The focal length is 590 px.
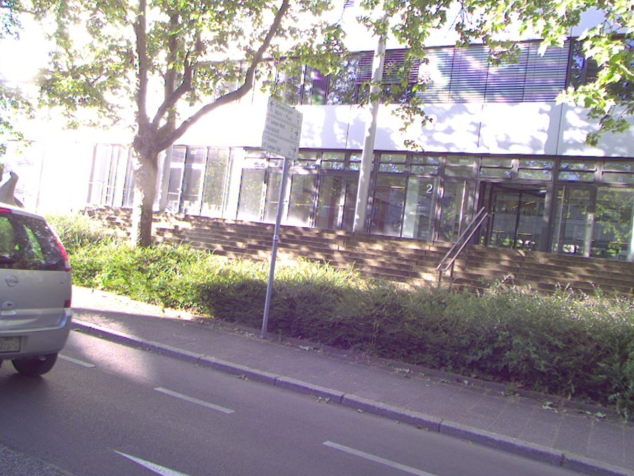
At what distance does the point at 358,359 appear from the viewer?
8.61 meters

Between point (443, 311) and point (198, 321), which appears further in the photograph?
point (198, 321)

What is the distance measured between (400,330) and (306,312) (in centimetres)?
153

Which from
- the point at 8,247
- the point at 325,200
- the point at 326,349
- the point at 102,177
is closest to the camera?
the point at 8,247

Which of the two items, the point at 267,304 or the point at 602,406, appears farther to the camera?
the point at 267,304

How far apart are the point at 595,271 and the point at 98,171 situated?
2435cm

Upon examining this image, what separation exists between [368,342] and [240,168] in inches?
741

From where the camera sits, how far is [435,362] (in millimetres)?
8259

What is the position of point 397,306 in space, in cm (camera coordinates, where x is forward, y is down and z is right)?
(910, 101, 120)

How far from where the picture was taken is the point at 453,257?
1633cm

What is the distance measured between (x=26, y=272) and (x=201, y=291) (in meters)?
5.44

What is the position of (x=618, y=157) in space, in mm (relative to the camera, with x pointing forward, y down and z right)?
(19125, -2408, 9279)

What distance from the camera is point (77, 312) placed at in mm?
5253

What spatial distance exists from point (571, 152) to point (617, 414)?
14.1 m

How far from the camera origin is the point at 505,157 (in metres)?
20.8

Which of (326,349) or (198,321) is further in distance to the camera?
(198,321)

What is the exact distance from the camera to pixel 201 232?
1986 cm

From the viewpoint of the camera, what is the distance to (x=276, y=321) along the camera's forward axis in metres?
9.47

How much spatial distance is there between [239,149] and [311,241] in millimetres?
9646

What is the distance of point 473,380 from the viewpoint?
7.92 meters

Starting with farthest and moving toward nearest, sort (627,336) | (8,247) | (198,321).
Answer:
(198,321) → (627,336) → (8,247)

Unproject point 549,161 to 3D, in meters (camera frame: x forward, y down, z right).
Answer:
(24.59, -2.95, 9.30)

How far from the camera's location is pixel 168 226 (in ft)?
67.4
